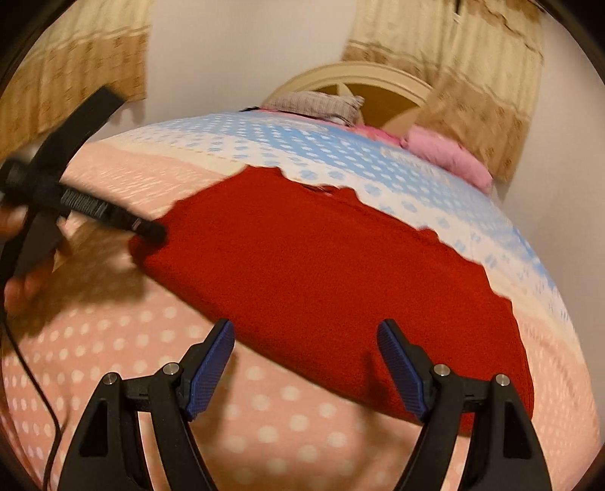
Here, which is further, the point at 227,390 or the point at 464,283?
the point at 464,283

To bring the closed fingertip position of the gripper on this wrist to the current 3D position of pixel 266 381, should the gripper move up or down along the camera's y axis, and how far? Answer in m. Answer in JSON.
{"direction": "down", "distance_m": 0.036}

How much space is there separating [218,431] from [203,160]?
1.398ft

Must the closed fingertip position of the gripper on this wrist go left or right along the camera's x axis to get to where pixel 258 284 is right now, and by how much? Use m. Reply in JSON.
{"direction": "left", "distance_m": 0.034}

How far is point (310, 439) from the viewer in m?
0.095

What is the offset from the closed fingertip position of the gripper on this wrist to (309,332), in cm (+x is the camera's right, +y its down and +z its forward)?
(0.2, 1.0, 1.2)

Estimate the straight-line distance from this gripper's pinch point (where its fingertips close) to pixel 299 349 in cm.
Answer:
1.8

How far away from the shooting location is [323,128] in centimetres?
96.6

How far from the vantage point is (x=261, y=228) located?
21.5 cm

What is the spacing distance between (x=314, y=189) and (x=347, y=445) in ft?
1.045

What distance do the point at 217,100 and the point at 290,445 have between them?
97.44 inches

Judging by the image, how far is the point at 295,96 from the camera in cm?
131.2

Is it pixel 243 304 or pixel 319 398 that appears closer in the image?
pixel 319 398

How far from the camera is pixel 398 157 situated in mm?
827

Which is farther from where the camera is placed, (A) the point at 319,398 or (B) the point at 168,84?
(B) the point at 168,84

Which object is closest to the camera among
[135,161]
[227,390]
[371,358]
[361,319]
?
[227,390]

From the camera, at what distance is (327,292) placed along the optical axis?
0.171 meters

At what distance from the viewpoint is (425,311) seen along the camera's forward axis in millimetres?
178

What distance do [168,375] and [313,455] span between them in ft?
0.272

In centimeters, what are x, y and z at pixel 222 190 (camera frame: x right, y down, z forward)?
(-9.4, -7.9, 24.5)

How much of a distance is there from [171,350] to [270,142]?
0.573 metres

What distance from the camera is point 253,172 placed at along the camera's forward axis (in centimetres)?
29.4

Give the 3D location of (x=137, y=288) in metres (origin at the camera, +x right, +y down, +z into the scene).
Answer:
(-0.127, 0.022, 0.142)

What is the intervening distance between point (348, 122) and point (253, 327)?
1.523 metres

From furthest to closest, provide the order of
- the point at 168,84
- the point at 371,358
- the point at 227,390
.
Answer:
the point at 168,84
the point at 371,358
the point at 227,390

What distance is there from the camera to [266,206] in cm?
24.5

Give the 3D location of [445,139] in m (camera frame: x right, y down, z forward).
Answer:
(0.895, -0.764, 1.131)
